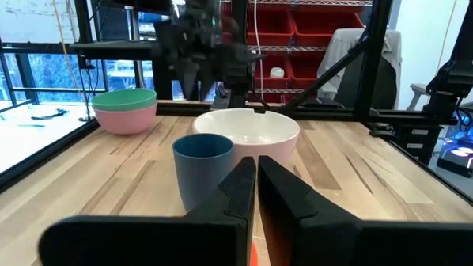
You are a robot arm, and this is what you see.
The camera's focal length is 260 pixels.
How far is the large white bowl at pixel (263, 134) from where the picture was taken in m? Leave out the unit. Answer: 0.538
Does the large white bowl at pixel (263, 134) appear on the right-hand side relative to the gripper? Reply YES or NO. Answer: YES
